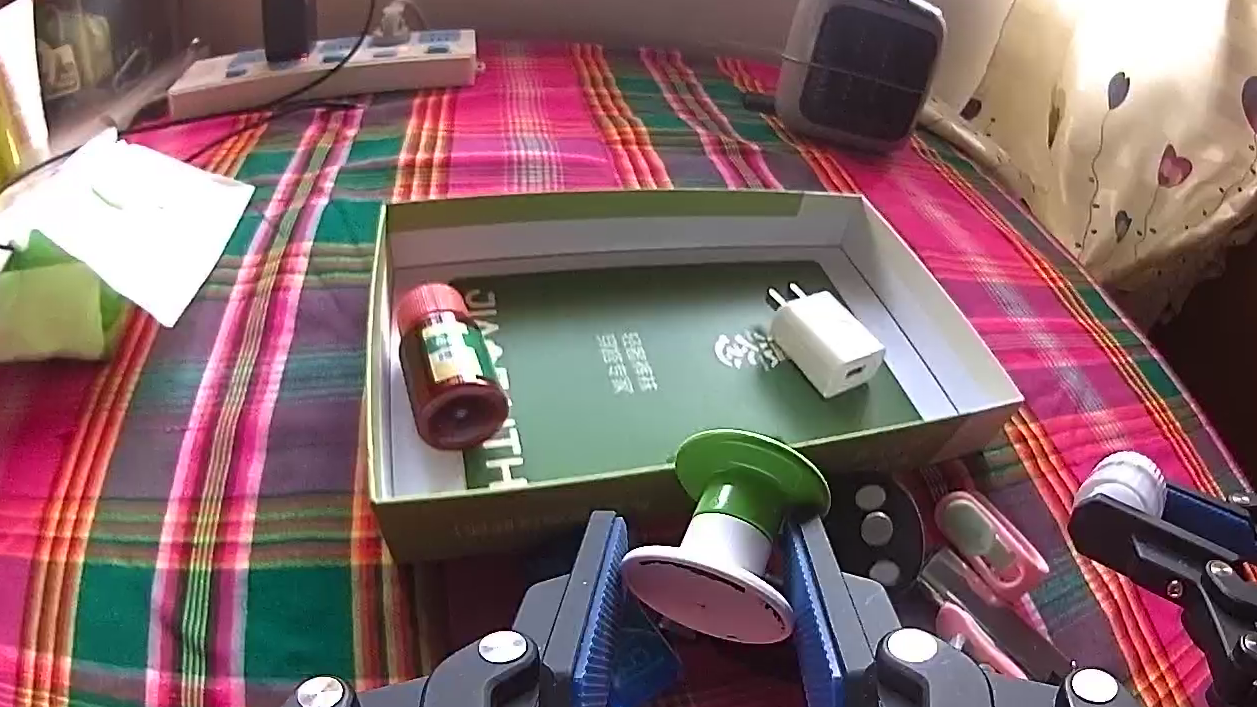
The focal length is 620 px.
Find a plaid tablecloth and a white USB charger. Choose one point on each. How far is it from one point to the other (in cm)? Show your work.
Plaid tablecloth: pixel (202, 491), depth ≈ 15.9 cm
White USB charger: pixel (827, 346), depth ≈ 24.7 cm
Offset in the image plane ≈ 23.0 cm
Depth offset = 24.7 − 15.9 = 8.8 cm
Total distance = √(offset in the image plane² + depth offset²) = √(23.0² + 8.8²) = 24.6 cm
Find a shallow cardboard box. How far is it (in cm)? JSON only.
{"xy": [962, 391], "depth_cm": 26.4}
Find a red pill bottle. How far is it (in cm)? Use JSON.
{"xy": [447, 366], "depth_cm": 18.0}
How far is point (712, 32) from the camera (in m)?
0.566
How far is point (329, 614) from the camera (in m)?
0.149
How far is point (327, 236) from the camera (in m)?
0.254
